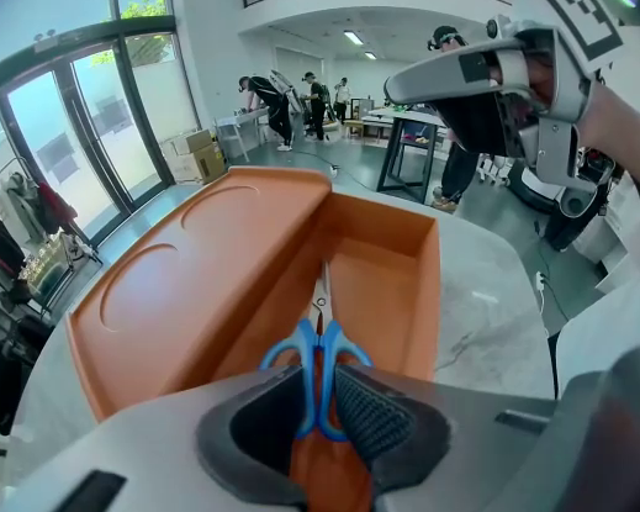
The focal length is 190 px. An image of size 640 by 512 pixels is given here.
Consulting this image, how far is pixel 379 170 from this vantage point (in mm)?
2229

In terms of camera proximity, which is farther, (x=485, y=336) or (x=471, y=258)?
(x=471, y=258)

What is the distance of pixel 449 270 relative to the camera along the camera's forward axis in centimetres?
18.7

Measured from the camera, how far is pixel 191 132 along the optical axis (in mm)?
2484

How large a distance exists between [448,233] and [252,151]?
3.80 m

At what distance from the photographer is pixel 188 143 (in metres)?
1.85

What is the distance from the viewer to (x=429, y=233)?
0.17m

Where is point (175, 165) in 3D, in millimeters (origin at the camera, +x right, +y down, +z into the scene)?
(-2026, -1330, 2155)

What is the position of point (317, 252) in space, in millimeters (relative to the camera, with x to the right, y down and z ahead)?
(-3, -4, 208)

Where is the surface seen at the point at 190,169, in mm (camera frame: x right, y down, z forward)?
(-1729, -1205, 2135)

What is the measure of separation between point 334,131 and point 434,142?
11.743 feet

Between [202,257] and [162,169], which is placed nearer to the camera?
[202,257]

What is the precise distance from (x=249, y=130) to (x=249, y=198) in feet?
12.76

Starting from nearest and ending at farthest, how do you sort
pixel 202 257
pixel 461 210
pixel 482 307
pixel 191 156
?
pixel 202 257
pixel 482 307
pixel 461 210
pixel 191 156

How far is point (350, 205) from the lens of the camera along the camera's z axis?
0.19m

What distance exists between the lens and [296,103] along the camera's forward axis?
2539mm

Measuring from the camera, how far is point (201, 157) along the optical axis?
2.08 metres

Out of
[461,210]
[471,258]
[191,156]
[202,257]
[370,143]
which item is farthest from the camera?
[370,143]

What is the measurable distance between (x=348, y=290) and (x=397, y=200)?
196 mm

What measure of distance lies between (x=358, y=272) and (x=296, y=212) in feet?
0.28

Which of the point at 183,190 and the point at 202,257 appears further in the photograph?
the point at 183,190

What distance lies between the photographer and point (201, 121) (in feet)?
8.16

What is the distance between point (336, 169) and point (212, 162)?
169.5 cm
